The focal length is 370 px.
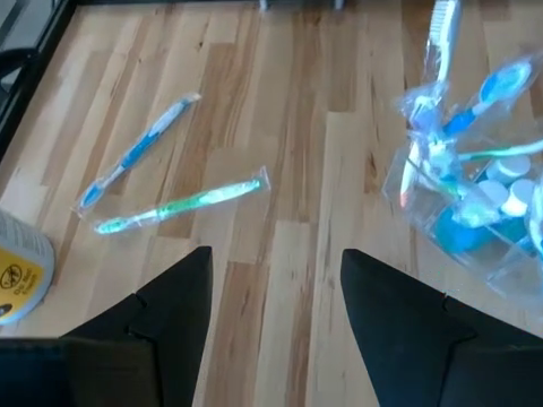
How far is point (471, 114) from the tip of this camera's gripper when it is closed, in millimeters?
202

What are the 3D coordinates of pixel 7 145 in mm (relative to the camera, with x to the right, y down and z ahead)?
(-347, -77, 452)

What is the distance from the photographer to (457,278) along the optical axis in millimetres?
350

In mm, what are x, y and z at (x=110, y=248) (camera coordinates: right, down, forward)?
(-176, 49, 385)

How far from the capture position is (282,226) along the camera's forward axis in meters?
0.384

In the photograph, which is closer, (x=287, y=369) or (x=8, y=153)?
(x=287, y=369)

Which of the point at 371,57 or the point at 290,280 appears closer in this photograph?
the point at 290,280

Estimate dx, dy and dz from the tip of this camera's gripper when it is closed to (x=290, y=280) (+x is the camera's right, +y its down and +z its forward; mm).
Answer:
(16, 56, 249)

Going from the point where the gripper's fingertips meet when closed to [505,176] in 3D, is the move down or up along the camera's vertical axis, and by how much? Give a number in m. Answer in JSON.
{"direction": "up", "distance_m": 0.040}

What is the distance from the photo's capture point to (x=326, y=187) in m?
0.400

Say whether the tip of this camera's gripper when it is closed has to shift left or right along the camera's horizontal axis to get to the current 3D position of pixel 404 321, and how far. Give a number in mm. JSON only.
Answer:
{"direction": "right", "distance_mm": 24}

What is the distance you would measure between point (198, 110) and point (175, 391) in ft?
1.390

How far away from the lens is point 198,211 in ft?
1.304

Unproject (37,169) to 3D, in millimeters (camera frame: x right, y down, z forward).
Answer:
(-294, -43, 436)

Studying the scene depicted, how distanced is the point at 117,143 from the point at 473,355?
459 mm

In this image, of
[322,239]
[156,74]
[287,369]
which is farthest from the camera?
[156,74]

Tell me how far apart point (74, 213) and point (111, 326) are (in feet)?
1.317

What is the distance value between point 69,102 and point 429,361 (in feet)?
1.770

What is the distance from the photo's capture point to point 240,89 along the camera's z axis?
1.531 feet

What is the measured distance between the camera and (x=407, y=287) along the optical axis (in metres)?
0.080

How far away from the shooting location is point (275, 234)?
38.1 cm

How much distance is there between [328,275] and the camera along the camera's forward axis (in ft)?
1.179

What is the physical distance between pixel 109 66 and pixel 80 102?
6.9 cm

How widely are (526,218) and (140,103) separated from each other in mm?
428

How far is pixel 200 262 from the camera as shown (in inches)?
3.57

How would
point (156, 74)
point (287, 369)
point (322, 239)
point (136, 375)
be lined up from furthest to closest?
point (156, 74)
point (322, 239)
point (287, 369)
point (136, 375)

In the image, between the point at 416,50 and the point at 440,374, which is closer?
the point at 440,374
